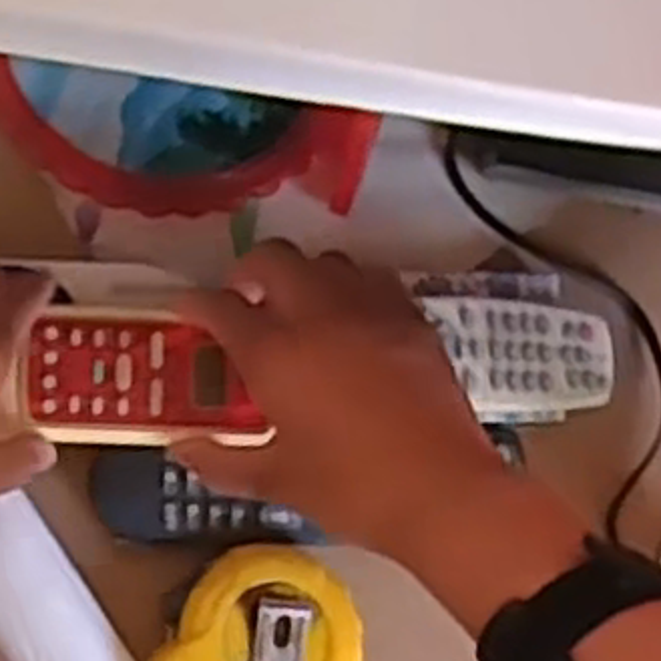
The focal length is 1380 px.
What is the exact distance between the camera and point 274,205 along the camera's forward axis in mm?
616

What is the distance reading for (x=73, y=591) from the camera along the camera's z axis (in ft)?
1.75

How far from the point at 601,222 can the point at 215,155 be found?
183mm

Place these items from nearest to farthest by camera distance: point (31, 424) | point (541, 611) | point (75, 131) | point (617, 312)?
point (541, 611) → point (31, 424) → point (75, 131) → point (617, 312)

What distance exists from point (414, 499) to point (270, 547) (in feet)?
0.36

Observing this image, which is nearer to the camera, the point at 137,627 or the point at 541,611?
the point at 541,611

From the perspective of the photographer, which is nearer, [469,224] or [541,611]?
[541,611]

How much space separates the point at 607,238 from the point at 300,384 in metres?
0.23

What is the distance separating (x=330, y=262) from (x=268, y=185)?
8.9 centimetres

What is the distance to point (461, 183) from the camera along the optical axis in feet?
2.13

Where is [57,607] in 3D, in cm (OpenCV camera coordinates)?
(-10.7, 10.9, 52.7)

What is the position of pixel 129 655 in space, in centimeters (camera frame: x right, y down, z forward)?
(-8.1, 13.1, 54.4)

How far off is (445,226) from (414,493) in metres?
0.20

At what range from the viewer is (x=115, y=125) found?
1.965 feet

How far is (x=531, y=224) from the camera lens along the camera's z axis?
2.156 ft

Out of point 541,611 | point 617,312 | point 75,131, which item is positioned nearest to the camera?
point 541,611

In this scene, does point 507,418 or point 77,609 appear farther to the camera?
point 507,418

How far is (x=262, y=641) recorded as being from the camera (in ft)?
1.77

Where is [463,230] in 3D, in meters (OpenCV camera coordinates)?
(0.059, -0.045, 0.645)

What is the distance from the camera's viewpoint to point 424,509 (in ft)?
1.52

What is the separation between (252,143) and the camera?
623 mm

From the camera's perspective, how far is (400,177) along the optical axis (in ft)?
2.08
